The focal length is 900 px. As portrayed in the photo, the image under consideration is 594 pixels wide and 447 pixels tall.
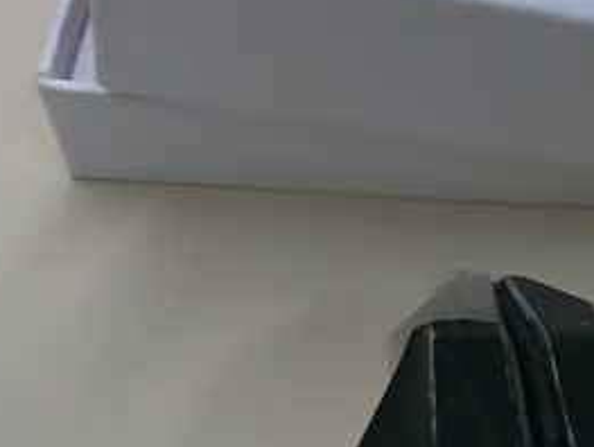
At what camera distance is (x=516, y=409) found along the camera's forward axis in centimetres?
6.8

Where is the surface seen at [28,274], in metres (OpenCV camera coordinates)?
(-0.043, 0.008, 0.148)

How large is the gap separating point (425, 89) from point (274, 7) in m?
0.025

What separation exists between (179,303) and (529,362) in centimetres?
8.1

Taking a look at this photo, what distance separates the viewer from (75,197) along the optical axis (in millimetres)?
156

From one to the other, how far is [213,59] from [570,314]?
70mm

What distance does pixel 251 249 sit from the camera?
14.9 centimetres

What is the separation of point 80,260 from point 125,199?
0.044 feet

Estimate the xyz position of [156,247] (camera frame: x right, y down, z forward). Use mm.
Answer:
(-23, 4, 149)

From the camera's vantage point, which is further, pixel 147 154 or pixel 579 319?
pixel 147 154

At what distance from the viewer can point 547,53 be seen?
0.121 metres

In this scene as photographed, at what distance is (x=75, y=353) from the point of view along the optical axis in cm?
14.0

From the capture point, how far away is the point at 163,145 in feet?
0.483

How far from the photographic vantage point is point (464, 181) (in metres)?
0.151

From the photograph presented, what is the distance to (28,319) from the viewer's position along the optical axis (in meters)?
0.143

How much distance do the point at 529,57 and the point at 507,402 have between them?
68mm

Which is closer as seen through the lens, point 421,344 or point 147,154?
point 421,344

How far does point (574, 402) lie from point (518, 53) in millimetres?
68

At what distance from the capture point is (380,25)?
0.393 feet

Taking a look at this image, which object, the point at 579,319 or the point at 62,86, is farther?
the point at 62,86

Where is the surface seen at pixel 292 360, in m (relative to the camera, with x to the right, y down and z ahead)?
(0.000, 0.021, 0.137)
